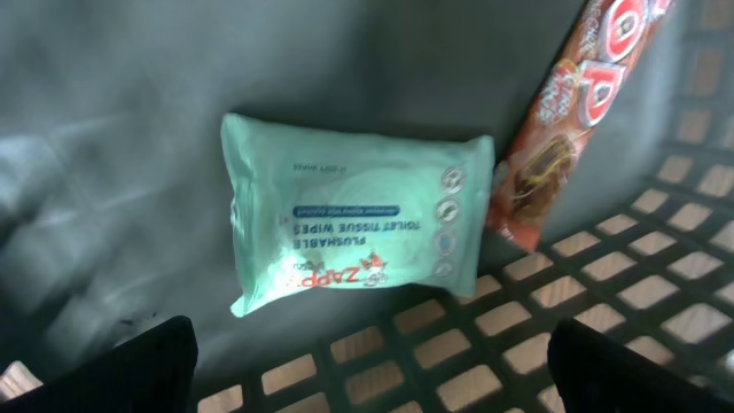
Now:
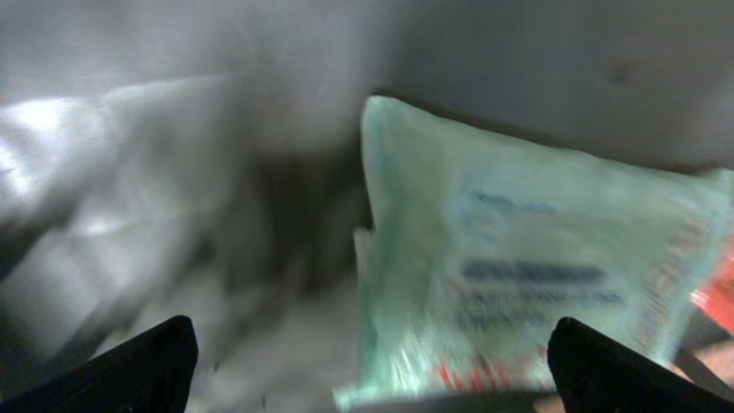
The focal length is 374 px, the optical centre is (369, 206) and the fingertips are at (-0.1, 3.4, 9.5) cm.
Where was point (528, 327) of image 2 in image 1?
[351, 248]
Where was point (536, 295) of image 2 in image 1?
[351, 226]
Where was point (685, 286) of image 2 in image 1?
[463, 213]
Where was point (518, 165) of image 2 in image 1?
[320, 146]
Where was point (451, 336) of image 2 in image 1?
[296, 257]
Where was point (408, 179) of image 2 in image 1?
[251, 160]
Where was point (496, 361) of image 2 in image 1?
[328, 269]
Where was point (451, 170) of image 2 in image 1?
[274, 151]
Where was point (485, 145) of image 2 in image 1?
[296, 136]
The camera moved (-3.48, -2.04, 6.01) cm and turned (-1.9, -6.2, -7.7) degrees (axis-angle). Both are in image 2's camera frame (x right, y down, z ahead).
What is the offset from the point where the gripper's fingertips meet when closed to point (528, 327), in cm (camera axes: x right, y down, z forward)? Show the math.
In image 1: (351, 248)
Lens distortion: small
Without the rotation = (351, 248) rotated by (1.9, 6.2, 7.7) degrees = (387, 235)
Parallax in x = 387 - 528 = -141 px
Pixels from centre = 387 - 369 = 18 px
Depth = (focal length * move right - pixels from centre * move ahead) / parallax = (374 * (-3.48) - 18 * 6.01) / (-141) = (-1301.52 - 108.18) / (-141) = -1409.7 / (-141) = 10.0 cm
Right of the camera = (x - centre x) * depth / focal length = (528 - 369) * 10.0 / 374 = 4.3 cm
Down from the camera = (y - centre y) * depth / focal length = (327 - 206) * 10.0 / 374 = 3.2 cm
From the fingertips = (right, down, depth) - fingertips = (4.3, 3.2, 10.0) - (-0.1, 3.4, 9.5) = (4.4, -0.2, 0.5) cm
Between the fingers? maybe
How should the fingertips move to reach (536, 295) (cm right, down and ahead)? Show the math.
In image 1: (351, 226)
Lens distortion: small
Without the rotation = (351, 226) rotated by (1.9, 6.2, 7.7) degrees = (390, 214)
Parallax in x = 390 - 536 = -146 px
Pixels from centre = 390 - 369 = 21 px
Depth = (focal length * move right - pixels from centre * move ahead) / parallax = (374 * (-3.48) - 21 * 6.01) / (-146) = (-1301.52 - 126.21) / (-146) = -1427.73 / (-146) = 9.8 cm
Right of the camera = (x - centre x) * depth / focal length = (536 - 369) * 9.8 / 374 = 4.4 cm
Down from the camera = (y - centre y) * depth / focal length = (295 - 206) * 9.8 / 374 = 2.3 cm
From the fingertips = (right, down, depth) - fingertips = (4.4, 2.3, 9.8) - (-0.1, 3.4, 9.5) = (4.5, -1.1, 0.3) cm
Between the fingers? maybe
